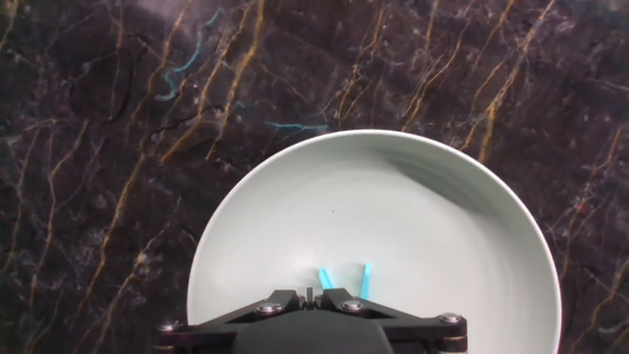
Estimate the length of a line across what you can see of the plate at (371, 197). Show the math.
Real span ~ 17.4 cm
Opposite edges: (211, 219), (549, 253)
Apparent span = sqrt((549 - 211)**2 + (253 - 219)**2) = 340 px
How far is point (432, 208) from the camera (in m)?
0.25
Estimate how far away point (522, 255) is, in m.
0.24
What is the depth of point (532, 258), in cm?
23.2
